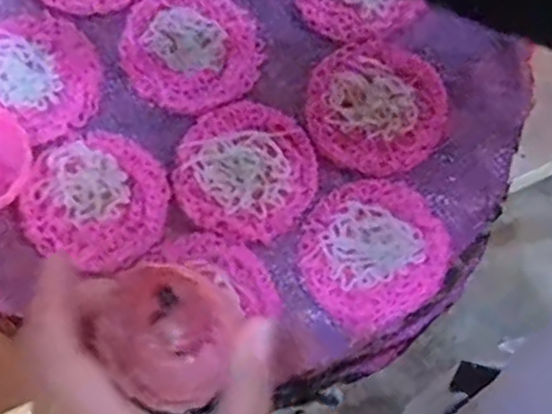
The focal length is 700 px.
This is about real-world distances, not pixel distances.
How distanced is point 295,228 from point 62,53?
17.2cm

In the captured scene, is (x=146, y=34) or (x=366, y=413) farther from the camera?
(x=366, y=413)

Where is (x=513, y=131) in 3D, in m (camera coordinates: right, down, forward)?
(0.134, -0.043, 0.387)

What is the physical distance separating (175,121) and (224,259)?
88mm

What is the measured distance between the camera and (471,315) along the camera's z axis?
1.289 meters

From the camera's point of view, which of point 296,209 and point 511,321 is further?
point 511,321

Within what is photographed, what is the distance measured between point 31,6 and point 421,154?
0.803 feet

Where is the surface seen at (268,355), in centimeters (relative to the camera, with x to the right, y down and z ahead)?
(-0.3, 5.9, 27.7)

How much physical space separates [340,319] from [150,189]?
12.6 centimetres

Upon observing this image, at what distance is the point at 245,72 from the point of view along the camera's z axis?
418 millimetres

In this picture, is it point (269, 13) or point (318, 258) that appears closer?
point (318, 258)

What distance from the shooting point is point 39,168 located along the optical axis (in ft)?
1.313

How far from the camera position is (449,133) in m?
0.392

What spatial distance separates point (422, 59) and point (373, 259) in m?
0.124

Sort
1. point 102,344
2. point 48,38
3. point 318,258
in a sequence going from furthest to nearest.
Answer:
1. point 48,38
2. point 318,258
3. point 102,344

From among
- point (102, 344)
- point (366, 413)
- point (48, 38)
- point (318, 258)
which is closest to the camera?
point (102, 344)

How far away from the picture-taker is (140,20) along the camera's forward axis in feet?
1.412

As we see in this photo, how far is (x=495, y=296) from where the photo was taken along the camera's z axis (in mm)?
1328

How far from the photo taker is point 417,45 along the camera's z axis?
408 millimetres

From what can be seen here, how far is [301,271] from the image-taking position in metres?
0.375

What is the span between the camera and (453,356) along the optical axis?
50.57 inches

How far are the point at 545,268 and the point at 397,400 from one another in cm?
41.2

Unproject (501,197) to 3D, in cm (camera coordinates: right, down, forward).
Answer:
(12.4, -0.6, 37.7)
